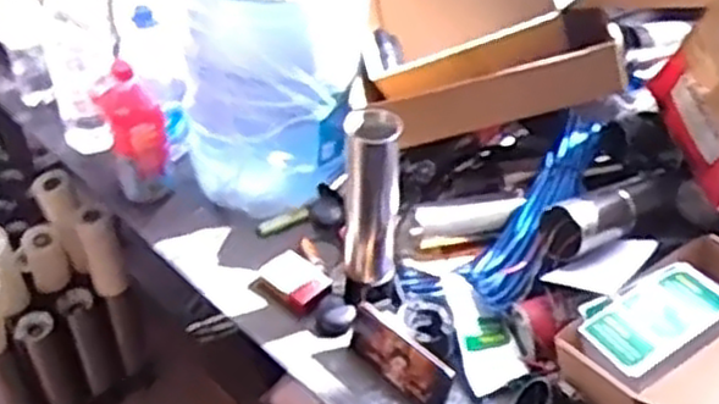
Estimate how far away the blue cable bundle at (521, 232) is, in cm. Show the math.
Endpoints: (605, 123), (481, 303)
Actual size ≈ 29.5 cm
Size in pixels = √((605 − 481)² + (303 − 123)²) = 219 px
Focal length ≈ 910 px
Depth = focal length × actual size ÷ size in pixels = 910 × 29.5 ÷ 219 = 122.6 cm
